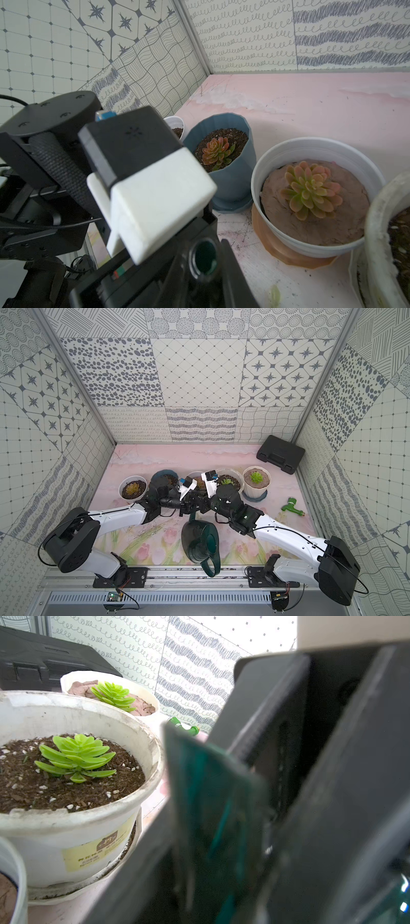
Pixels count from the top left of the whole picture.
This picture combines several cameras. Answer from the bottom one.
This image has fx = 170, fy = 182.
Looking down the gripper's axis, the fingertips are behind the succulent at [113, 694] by 0.23 metres.
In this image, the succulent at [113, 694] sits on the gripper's left.
